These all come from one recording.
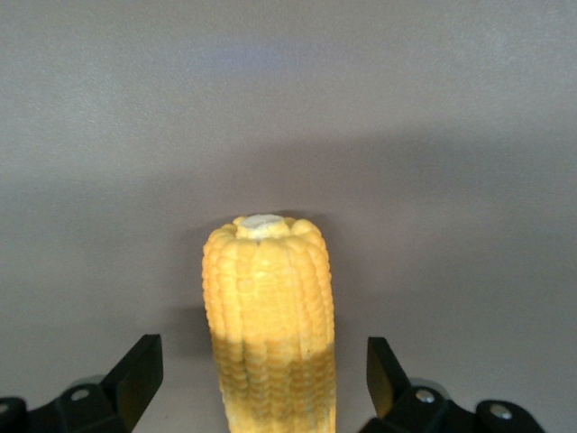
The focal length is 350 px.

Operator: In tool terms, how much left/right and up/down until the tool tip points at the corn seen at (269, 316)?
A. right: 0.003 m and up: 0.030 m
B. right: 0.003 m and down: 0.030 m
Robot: A.
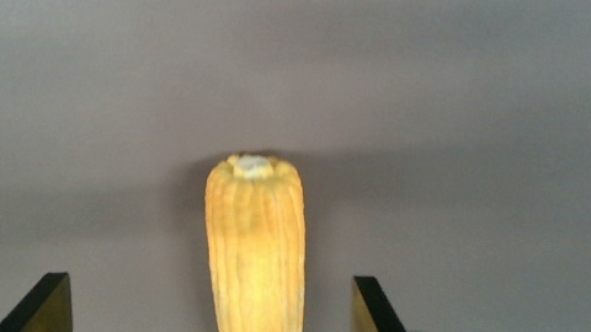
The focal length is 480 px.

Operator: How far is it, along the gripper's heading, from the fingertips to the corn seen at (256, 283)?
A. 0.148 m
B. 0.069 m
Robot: B.
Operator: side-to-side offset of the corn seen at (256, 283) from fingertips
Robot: Right: 0.016 m.
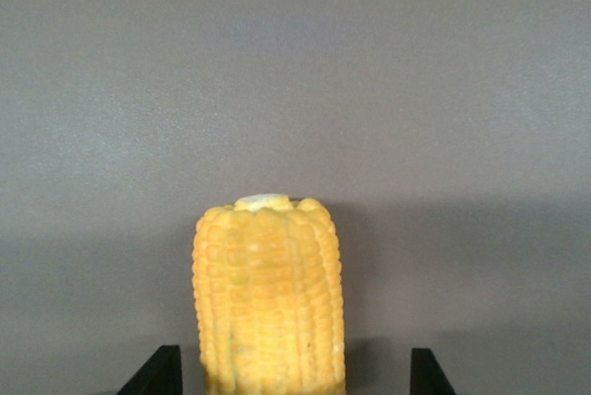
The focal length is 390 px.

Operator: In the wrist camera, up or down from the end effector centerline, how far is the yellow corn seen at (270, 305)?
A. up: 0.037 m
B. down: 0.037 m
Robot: A.
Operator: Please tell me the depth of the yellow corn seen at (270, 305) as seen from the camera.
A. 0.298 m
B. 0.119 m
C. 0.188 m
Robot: B.
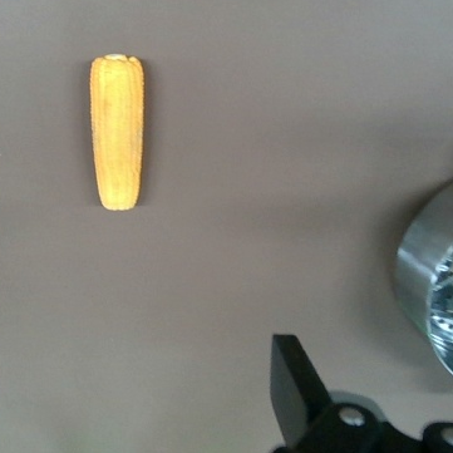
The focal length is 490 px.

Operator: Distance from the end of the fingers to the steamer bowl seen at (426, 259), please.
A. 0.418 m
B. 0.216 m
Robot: A.
